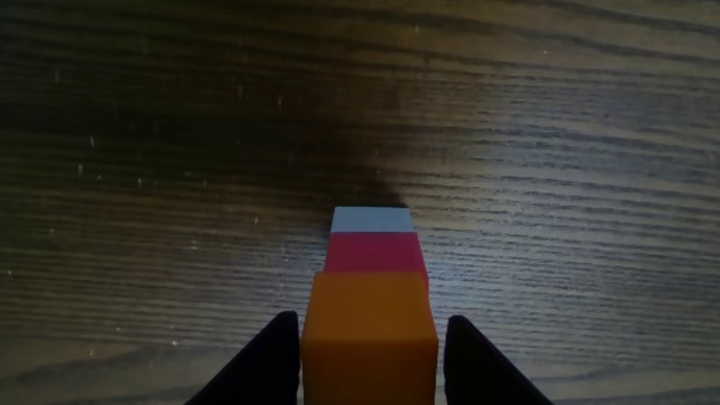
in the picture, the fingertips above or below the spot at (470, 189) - below
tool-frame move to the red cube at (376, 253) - 0.2 centimetres right; 0.4 centimetres up; 2.7 centimetres forward
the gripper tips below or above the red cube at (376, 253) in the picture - below
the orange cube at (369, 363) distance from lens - 8.6 centimetres
